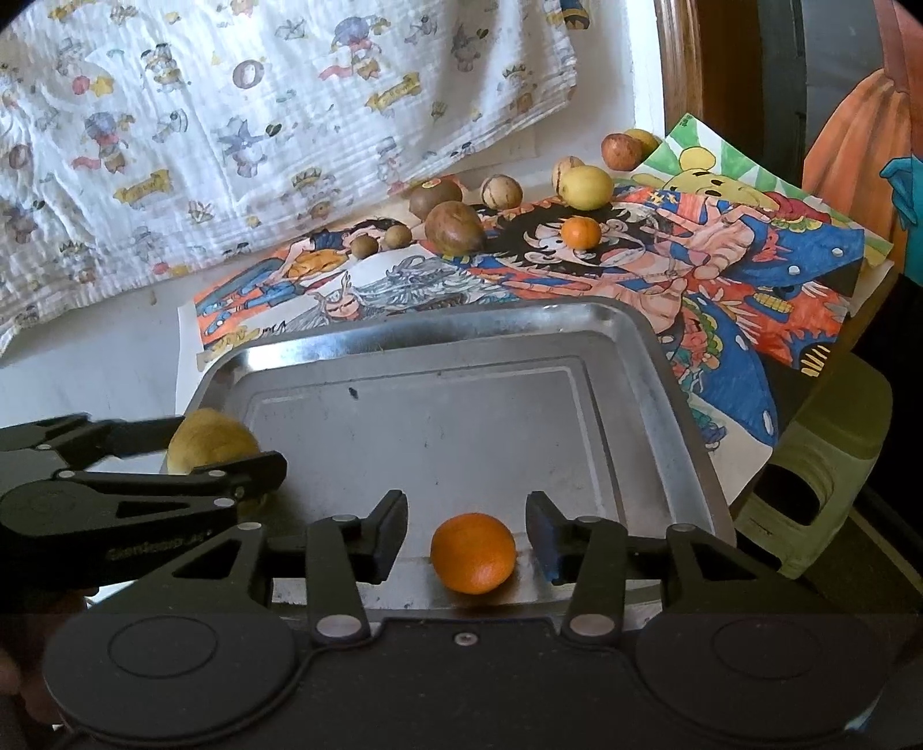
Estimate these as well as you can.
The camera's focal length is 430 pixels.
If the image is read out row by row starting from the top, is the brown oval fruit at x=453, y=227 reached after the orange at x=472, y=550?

No.

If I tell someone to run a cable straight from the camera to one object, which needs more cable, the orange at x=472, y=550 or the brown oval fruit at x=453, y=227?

The brown oval fruit.

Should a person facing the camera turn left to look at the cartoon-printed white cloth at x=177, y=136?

No.

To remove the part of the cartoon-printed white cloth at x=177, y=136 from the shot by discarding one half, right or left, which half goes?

Left.

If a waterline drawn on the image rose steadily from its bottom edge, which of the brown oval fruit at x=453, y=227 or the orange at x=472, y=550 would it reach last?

The brown oval fruit.

